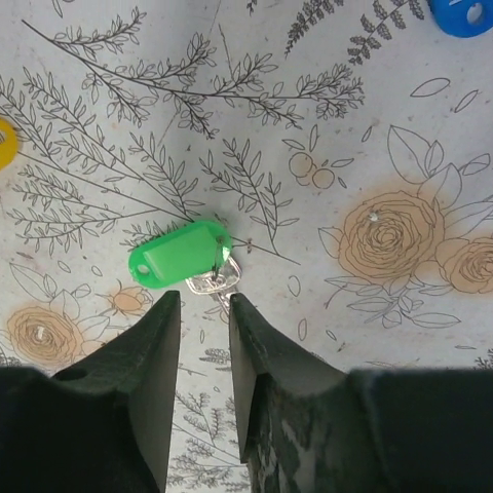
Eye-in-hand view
Question: Which direction in the image should the blue tag located at column 459, row 17 move to be in line with the gripper? Say right or left.
Answer: left

Question: right or left: where does the blue tag located at column 459, row 17 have to go to get to the green tag located at column 189, row 252?
Answer: left

Question: In the image, does the blue tag located at column 459, row 17 appear up or down from the green tag located at column 189, row 252?
Answer: up

